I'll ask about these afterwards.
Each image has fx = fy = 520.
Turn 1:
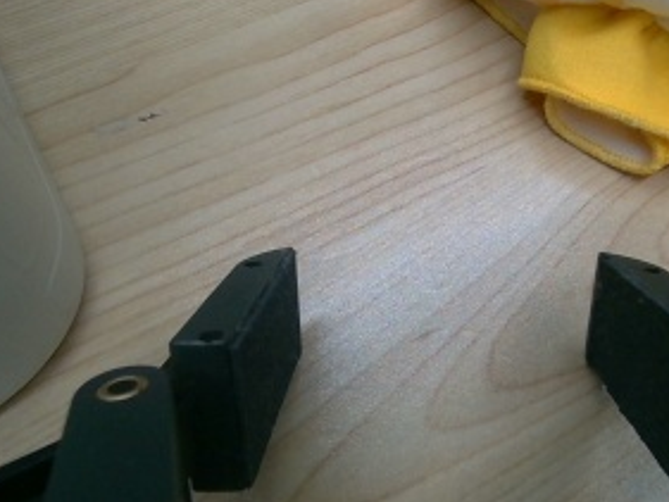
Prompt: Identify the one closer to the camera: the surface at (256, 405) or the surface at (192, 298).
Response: The surface at (256, 405) is the nearer one.

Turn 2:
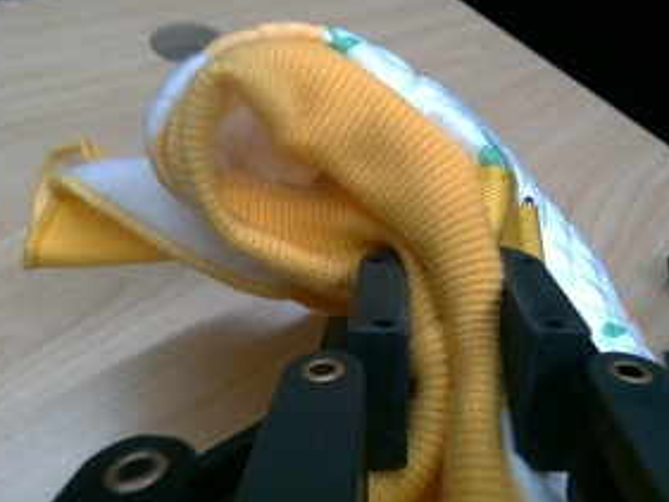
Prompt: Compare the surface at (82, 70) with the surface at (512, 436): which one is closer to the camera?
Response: That's the surface at (512, 436).

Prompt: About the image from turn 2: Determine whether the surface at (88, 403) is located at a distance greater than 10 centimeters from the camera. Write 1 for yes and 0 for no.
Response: 1

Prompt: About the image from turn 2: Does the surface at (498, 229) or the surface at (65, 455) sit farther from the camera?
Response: The surface at (65, 455) is deeper.

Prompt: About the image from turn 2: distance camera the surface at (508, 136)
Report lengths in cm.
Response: About 34.7 centimeters from the camera.

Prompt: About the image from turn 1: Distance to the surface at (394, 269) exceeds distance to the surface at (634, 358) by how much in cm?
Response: Looks like 4.2 centimeters.

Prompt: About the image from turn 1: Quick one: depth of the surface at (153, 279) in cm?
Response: That's 12.1 centimeters.

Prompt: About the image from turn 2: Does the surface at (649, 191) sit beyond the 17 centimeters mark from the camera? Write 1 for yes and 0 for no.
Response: 1

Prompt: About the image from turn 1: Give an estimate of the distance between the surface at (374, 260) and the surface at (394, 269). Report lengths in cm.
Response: I get 0.5 centimeters.

